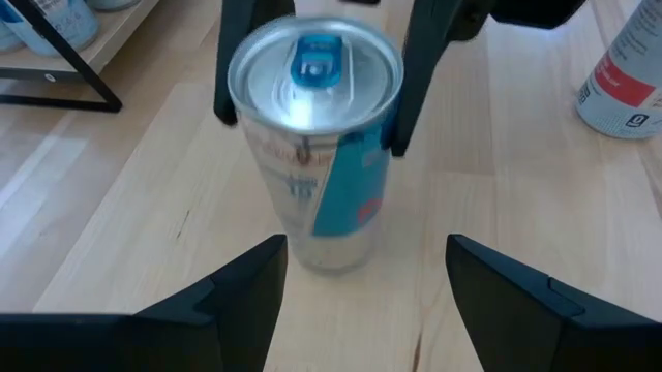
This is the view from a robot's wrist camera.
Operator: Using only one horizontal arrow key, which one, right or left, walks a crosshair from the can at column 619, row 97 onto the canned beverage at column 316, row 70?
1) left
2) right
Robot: 1)
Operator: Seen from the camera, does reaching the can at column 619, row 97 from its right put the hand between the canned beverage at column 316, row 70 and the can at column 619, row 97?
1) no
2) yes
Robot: 1)
